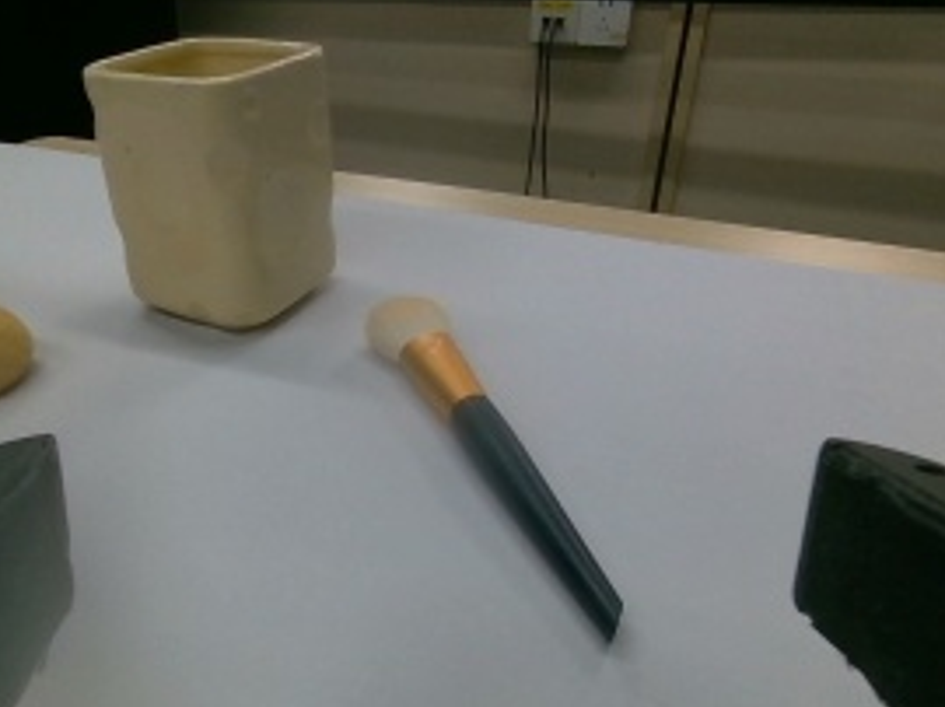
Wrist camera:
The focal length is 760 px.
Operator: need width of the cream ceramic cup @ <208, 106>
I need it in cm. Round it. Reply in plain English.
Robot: The width of the cream ceramic cup @ <208, 106> is 10 cm.
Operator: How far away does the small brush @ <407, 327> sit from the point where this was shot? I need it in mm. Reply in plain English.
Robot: The range from the camera to the small brush @ <407, 327> is 307 mm.
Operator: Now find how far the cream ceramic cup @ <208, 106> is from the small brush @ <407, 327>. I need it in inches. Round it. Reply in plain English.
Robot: The distance from the small brush @ <407, 327> to the cream ceramic cup @ <208, 106> is 4 in.
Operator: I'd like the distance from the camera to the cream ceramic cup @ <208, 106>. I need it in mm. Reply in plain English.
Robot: The cream ceramic cup @ <208, 106> lies at roughly 280 mm from the camera.
